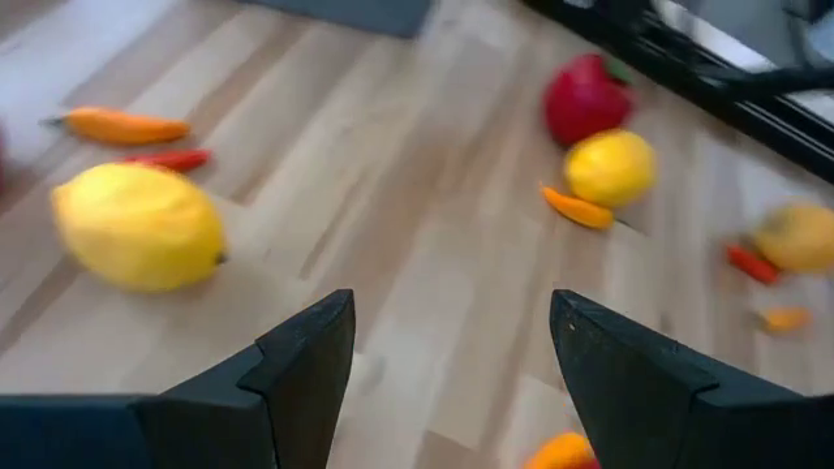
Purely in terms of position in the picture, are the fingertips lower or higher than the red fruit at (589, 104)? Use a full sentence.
The fingertips are lower in the picture.
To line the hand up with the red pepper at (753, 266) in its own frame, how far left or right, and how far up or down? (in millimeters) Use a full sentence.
The alignment correction needed for the red pepper at (753, 266) in gripper coordinates is 255 mm right and 79 mm down.
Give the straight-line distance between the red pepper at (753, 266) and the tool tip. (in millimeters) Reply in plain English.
Straight-line range from the fingertips to the red pepper at (753, 266): 339 mm.
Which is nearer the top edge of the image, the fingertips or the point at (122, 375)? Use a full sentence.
The fingertips are nearer the top of the image than the point at (122, 375).
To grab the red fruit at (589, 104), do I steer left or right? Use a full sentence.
To bring the tool in line with the red fruit at (589, 104), nudge it right.
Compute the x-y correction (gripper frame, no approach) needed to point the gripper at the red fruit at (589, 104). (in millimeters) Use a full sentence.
To center the red fruit at (589, 104) on the tool axis, the gripper moves 108 mm right and 43 mm up.
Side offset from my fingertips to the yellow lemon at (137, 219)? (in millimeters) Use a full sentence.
The horizontal offset in the image from the tool tip to the yellow lemon at (137, 219) is 121 mm left.
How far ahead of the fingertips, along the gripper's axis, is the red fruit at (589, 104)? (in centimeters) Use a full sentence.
Only counting the approach direction, the red fruit at (589, 104) is forward of the fingertip plane by 21.2 cm.
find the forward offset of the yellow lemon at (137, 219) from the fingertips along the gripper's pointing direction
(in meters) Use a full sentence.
Depth-wise, along the approach, the yellow lemon at (137, 219) lies in front of the fingers by 0.059 m.
